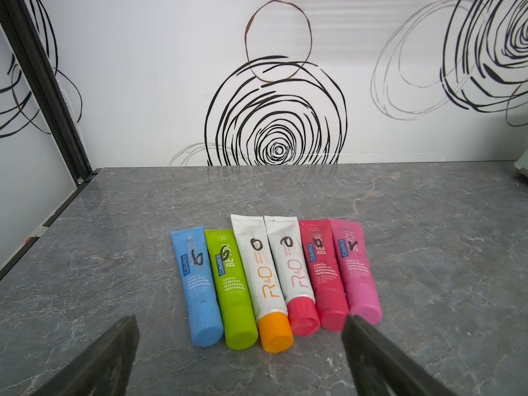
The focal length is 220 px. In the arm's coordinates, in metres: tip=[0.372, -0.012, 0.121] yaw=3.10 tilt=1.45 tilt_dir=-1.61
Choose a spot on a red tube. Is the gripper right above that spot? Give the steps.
Red tube: at (317, 238)
Where the gripper would land: below the image
Offset right in the image ≈ 0.100 m
Offset up in the image ≈ 0.155 m
Image right, in the arm's axes = (cos(yaw), sin(yaw)) = (cos(3.10), sin(3.10)) = (-0.999, 0.042)
Image up, in the arm's axes = (-sin(yaw), cos(yaw)) = (-0.042, -0.999)
Move = offset right × image right + offset up × image up = 0.100 × (-0.999, 0.042) + 0.155 × (-0.042, -0.999) = (-0.106, -0.151) m
Target = tip + move = (0.372, -0.012) + (-0.106, -0.151) = (0.266, -0.163) m
Distance to move = √((-0.106)² + (-0.151)²) = 0.184 m
Lined up (within 0.02 m)? 0.184 ≥ 0.02, so no
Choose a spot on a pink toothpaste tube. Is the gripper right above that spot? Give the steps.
Pink toothpaste tube: at (358, 283)
Where the gripper would land: below the image
Offset right in the image ≈ 0.119 m
Offset up in the image ≈ 0.087 m
Image right, in the arm's axes = (cos(yaw), sin(yaw)) = (cos(3.10), sin(3.10)) = (-0.999, 0.042)
Image up, in the arm's axes = (-sin(yaw), cos(yaw)) = (-0.042, -0.999)
Move = offset right × image right + offset up × image up = 0.119 × (-0.999, 0.042) + 0.087 × (-0.042, -0.999) = (-0.123, -0.082) m
Target = tip + move = (0.372, -0.012) + (-0.123, -0.082) = (0.249, -0.094) m
Distance to move = √((-0.123)² + (-0.082)²) = 0.148 m
Lined up (within 0.02 m)? 0.148 ≥ 0.02, so no
